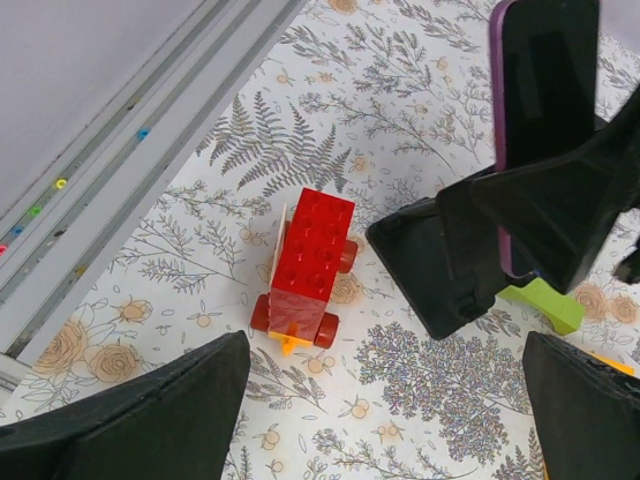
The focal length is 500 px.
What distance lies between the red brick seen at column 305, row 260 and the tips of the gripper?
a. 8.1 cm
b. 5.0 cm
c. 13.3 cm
c

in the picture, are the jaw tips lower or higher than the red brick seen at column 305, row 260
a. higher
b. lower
b

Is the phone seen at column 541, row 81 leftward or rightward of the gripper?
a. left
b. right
b

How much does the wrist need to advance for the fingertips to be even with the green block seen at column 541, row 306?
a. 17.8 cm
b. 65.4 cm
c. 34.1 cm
a

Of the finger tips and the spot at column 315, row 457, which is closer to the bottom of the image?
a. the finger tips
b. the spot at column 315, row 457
b

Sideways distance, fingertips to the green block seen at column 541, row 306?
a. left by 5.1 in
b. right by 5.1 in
b

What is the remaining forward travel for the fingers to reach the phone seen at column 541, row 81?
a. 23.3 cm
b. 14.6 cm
b

